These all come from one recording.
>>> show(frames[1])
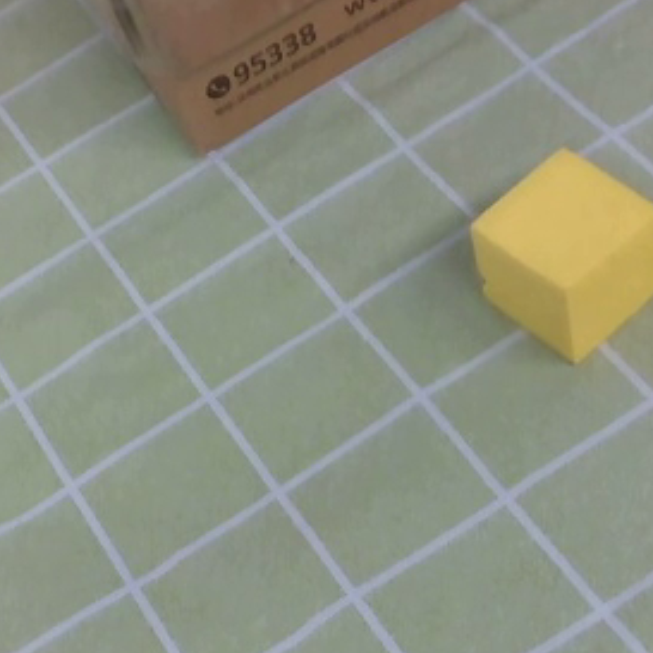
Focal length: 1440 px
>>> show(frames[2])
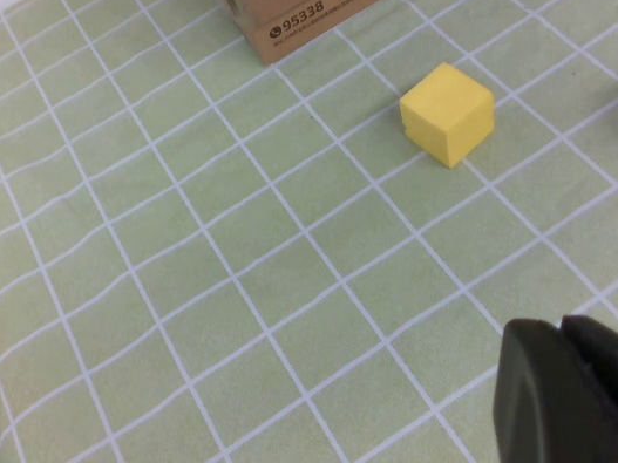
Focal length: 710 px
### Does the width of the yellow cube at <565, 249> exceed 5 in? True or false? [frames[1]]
False.

